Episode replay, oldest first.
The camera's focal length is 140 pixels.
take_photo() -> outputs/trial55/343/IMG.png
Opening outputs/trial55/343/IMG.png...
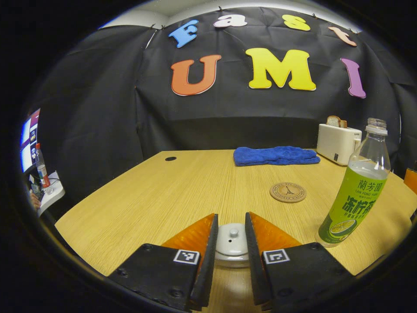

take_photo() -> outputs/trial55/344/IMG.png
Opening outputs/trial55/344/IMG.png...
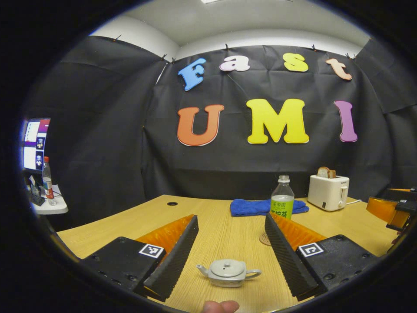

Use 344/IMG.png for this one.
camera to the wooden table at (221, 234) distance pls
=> Approximately 35.5 cm
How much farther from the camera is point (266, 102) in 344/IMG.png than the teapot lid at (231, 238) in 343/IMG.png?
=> 58.3 cm
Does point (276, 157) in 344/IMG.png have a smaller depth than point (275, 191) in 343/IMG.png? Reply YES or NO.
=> NO
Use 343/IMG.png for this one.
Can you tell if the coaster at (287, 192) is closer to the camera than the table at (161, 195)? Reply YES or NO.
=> YES
